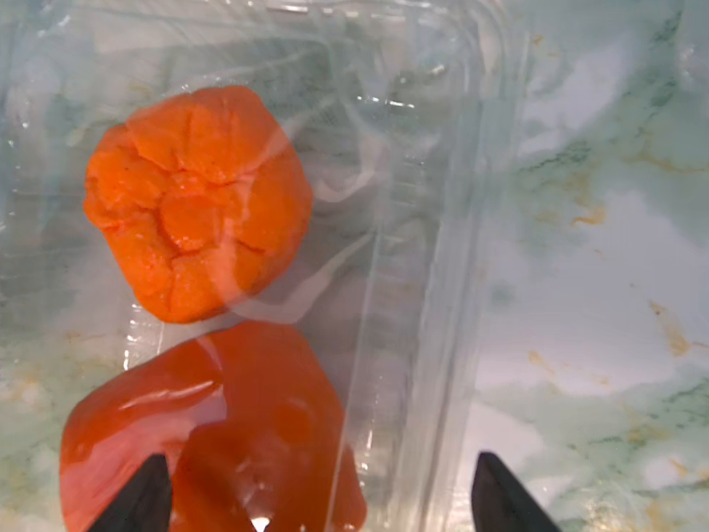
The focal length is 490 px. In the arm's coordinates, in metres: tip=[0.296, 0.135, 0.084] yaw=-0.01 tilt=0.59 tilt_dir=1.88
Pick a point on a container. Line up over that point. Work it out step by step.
Container: pixel (379, 60)
Spot straight below the gripper: (327, 441)
Offset right in the image ~ 0.009 m
Offset up in the image ~ 0.106 m
Image right, in the arm's axes = (cos(yaw), sin(yaw)) = (cos(-0.01), sin(-0.01)) = (1.000, -0.010)
Image up, in the arm's axes = (-sin(yaw), cos(yaw)) = (0.010, 1.000)
Move = offset right * image right + offset up * image up = 0.009 * (1.000, -0.010) + 0.106 * (0.010, 1.000) = (0.010, 0.106) m
New position = tip + move = (0.296, 0.135) + (0.010, 0.106) = (0.306, 0.241) m
Length of the move = sqrt(0.010**2 + 0.106**2) = 0.106 m
Already lined up (within 0.02 m)? 0.106 >= 0.02, so no
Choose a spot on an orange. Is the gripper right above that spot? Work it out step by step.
Orange: pixel (201, 197)
Spot straight below the gripper: (327, 441)
Offset right in the image ~ -0.036 m
Offset up in the image ~ 0.055 m
Image right, in the arm's axes = (cos(yaw), sin(yaw)) = (cos(-0.01), sin(-0.01)) = (1.000, -0.010)
Image up, in the arm's axes = (-sin(yaw), cos(yaw)) = (0.010, 1.000)
Move = offset right * image right + offset up * image up = -0.036 * (1.000, -0.010) + 0.055 * (0.010, 1.000) = (-0.035, 0.055) m
New position = tip + move = (0.296, 0.135) + (-0.035, 0.055) = (0.261, 0.190) m
Length of the move = sqrt((-0.035)**2 + 0.055**2) = 0.065 m
Lined up (within 0.02 m)? 0.065 >= 0.02, so no
